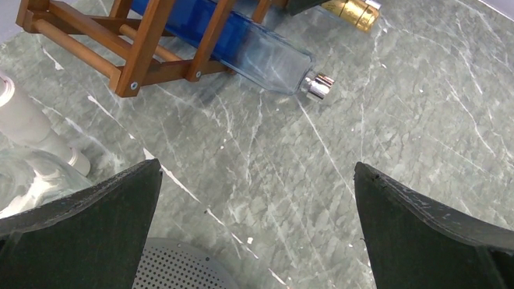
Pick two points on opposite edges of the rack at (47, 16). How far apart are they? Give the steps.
True size ≈ 27.2 cm
Edge pixels: (16, 19), (262, 19)
Size in the image = 262 − 16 = 246 px
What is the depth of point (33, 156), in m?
0.268
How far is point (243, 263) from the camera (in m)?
0.378
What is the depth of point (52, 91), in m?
0.451
